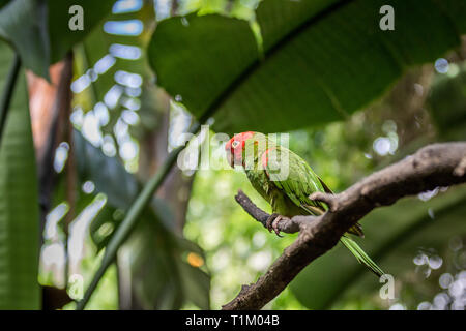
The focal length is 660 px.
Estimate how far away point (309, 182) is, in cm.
99.8
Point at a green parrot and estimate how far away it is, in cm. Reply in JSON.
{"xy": [285, 185], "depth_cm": 100.3}
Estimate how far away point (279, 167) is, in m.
0.96
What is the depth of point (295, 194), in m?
1.01
